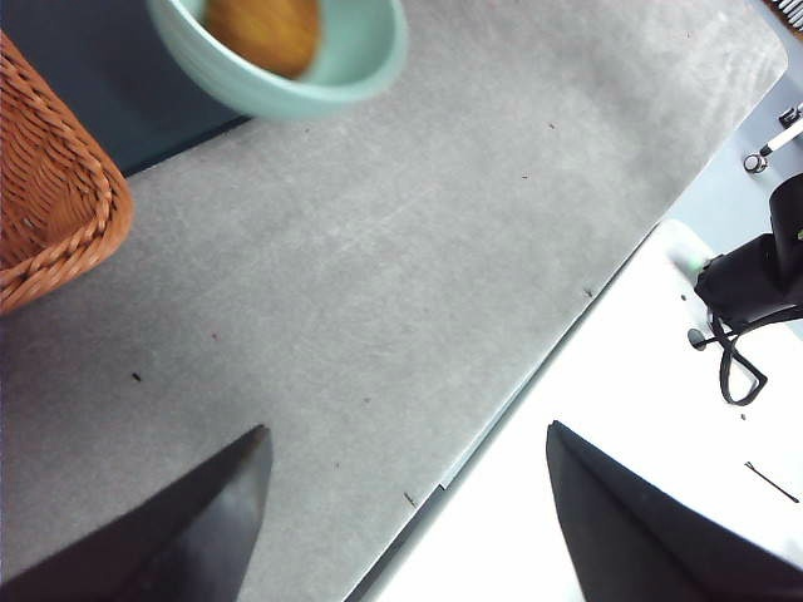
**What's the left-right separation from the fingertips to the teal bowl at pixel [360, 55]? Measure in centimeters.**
3.4cm to the left, roughly.

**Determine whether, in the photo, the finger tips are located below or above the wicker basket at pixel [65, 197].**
In the photo, the finger tips are below the wicker basket at pixel [65, 197].

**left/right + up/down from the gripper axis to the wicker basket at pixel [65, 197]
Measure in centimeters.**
Move the gripper 16.0cm to the left and 2.4cm up.

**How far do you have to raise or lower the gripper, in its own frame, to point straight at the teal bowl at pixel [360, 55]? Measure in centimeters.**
The gripper's vertical error to the teal bowl at pixel [360, 55], expressed in its own frame, is 9.1cm up.

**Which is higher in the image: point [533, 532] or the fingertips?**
The fingertips are higher in the image.

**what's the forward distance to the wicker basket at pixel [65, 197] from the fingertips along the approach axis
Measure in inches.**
It's 6.3in.

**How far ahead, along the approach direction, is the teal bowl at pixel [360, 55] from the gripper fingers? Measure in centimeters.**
30.6cm from the fingertips.

